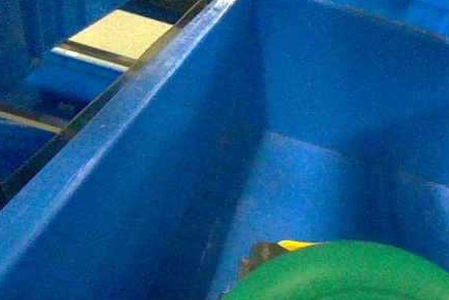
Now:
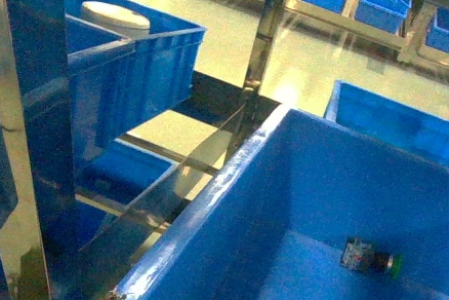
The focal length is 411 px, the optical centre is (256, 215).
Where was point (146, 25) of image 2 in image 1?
out of view
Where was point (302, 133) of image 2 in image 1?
[270, 9]
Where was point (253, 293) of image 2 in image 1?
[230, 205]
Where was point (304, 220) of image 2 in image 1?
[284, 118]
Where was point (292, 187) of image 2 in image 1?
[265, 80]
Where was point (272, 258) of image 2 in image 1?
[249, 164]
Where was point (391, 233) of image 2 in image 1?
[381, 123]
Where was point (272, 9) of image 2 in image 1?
out of view
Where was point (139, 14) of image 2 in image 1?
out of view
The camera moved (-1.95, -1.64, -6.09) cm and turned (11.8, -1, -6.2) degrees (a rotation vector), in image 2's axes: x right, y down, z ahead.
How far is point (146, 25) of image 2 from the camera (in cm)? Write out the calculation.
Match in image 1: out of view, so can't triangulate
Depth ≈ 90.7 cm
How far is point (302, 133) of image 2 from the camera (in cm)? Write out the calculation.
Match in image 1: (270, 9)
Lens distortion: small
Corrected for the turn = (270, 9) rotated by (-11.8, 1, 6.2) degrees = (292, 109)
Shift in y = 109 − 133 = -24 px
Pixels from centre = 109 − 215 = -106 px
Depth = (focal length × move down − pixels from centre × move ahead) / shift = (411 × (-1.64) − (-106) × (-6.09)) / (-24) = (-674.04 − 645.54) / (-24) = -1319.58 / (-24) = 55.0 cm
